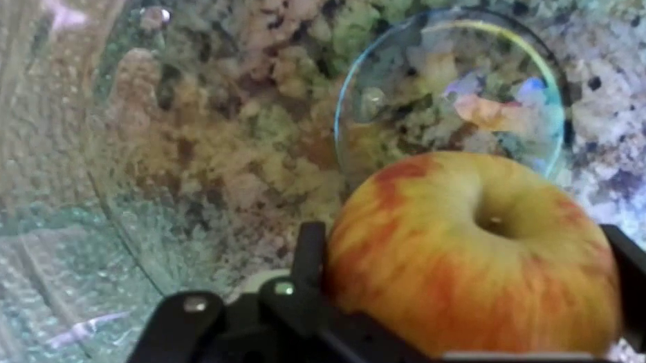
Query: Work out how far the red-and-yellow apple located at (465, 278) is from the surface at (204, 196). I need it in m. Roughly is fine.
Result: approximately 0.13 meters
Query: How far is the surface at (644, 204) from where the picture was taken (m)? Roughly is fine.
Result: approximately 0.19 meters
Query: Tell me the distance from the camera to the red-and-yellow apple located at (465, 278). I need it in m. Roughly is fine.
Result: approximately 0.11 meters
